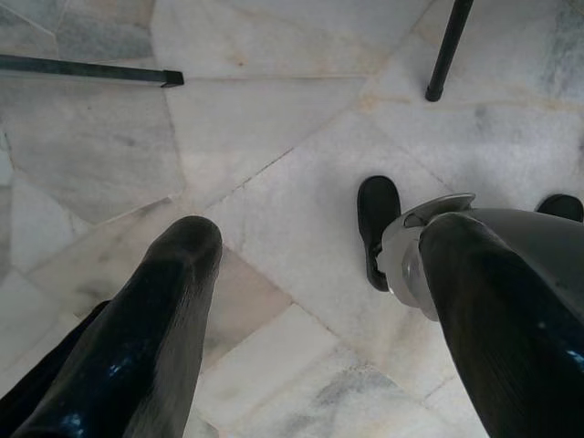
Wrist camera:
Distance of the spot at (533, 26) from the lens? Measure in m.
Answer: Maybe 0.551 m.
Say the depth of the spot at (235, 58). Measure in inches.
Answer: I'd estimate 23.5 in.
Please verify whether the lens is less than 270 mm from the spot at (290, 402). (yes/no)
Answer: no
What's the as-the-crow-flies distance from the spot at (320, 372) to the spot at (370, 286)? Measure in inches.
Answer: Roughly 7.1 in.
